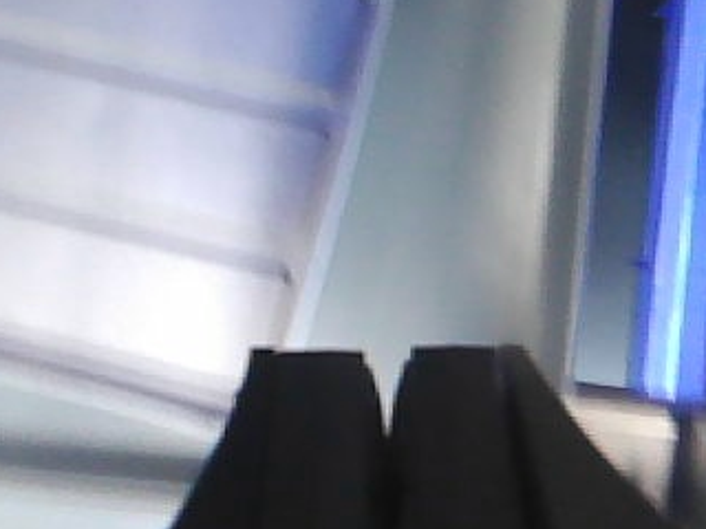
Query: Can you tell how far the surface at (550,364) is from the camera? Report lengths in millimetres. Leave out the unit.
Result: 288
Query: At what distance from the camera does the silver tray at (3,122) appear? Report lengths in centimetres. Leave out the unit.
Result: 30.8
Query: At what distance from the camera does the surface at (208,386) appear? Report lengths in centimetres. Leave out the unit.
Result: 30.0
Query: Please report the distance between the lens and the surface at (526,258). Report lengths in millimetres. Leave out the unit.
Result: 296
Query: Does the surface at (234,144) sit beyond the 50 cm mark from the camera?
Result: No
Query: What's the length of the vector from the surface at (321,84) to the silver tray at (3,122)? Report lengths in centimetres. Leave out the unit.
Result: 9.0
